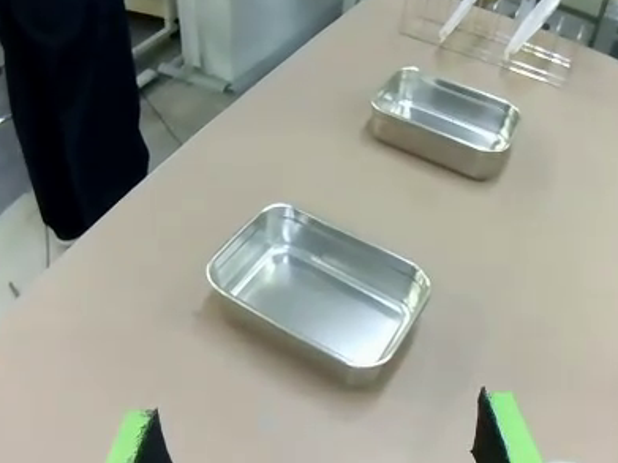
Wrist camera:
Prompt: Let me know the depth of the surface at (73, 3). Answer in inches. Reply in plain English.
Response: As far as I can tell, the surface at (73, 3) is 40.5 inches from the camera.

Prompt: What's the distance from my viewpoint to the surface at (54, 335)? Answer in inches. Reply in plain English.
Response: As far as I can tell, the surface at (54, 335) is 20.1 inches from the camera.

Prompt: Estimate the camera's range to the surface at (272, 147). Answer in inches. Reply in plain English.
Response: In this image, the depth of the surface at (272, 147) is roughly 28.3 inches.

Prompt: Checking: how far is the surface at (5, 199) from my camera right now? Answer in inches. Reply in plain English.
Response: The camera is separated from the surface at (5, 199) by 73.5 inches.

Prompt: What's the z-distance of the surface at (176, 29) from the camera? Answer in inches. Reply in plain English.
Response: The range from the camera to the surface at (176, 29) is 99.3 inches.

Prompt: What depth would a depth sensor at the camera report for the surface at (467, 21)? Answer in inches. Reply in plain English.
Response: Looking through the camera, the surface at (467, 21) is about 40.2 inches away.

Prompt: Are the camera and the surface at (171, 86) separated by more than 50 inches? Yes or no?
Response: Yes.

